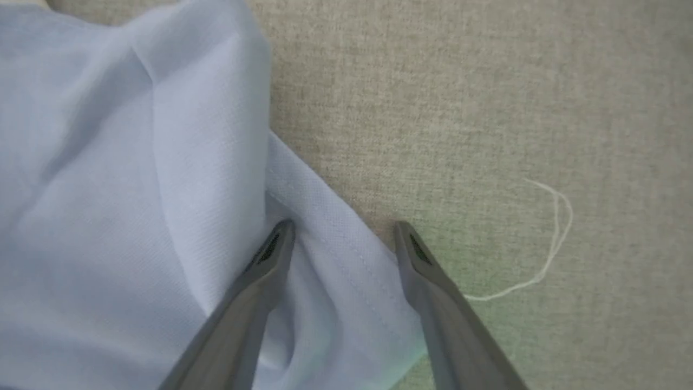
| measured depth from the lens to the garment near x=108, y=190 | 9.1 cm. |
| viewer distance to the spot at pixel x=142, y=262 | 9.1 cm. |
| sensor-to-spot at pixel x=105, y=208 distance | 9.1 cm. |
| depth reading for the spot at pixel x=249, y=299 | 7.0 cm. |
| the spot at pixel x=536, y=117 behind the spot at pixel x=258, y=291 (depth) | 2.6 cm. |
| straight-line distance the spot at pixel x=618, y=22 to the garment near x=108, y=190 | 20.9 cm. |
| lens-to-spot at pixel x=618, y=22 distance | 10.3 cm. |
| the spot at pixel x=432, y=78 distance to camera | 9.7 cm. |
